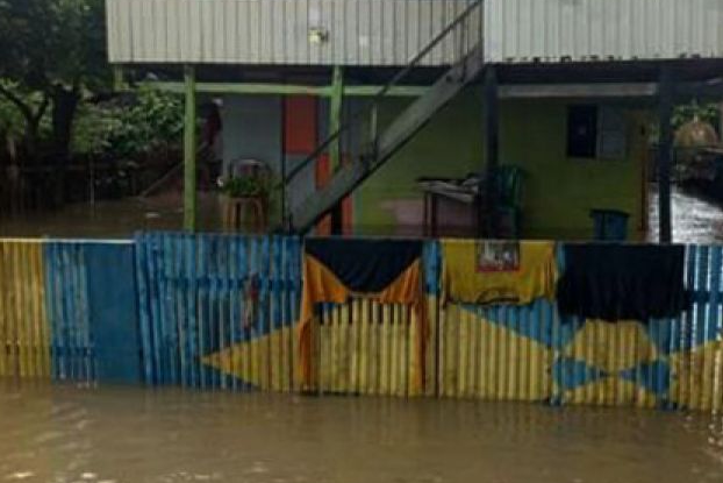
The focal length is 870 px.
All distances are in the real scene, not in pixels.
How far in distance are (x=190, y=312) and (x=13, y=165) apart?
15442 mm

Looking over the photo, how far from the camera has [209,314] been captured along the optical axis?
26.5 feet

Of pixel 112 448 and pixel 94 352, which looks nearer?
pixel 112 448

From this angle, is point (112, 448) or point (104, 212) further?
point (104, 212)

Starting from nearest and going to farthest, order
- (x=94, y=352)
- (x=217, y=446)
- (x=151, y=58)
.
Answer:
(x=217, y=446), (x=94, y=352), (x=151, y=58)

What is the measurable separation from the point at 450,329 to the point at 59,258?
3.65 meters

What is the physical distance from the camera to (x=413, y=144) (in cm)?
1543

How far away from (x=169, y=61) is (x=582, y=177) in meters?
7.26

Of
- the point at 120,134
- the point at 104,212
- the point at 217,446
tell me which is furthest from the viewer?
the point at 120,134

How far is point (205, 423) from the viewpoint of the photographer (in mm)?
7417

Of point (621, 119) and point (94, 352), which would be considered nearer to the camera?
point (94, 352)

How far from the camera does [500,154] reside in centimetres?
1538

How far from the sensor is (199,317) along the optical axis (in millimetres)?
8122

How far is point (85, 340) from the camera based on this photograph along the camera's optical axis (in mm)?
8428

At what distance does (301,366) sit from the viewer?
7.94 m

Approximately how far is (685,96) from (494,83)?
4065 millimetres

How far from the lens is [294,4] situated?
1332 centimetres

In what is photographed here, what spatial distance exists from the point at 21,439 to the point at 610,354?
481cm

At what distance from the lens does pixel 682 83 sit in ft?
41.9

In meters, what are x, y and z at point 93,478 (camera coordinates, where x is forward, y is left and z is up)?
(6.40, 1.86, -1.66)

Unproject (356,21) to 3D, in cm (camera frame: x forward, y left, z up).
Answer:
(1317, 7, 332)

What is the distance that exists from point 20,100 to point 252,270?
17381 millimetres

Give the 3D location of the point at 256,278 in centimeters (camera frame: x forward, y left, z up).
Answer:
(790, 92, -33)
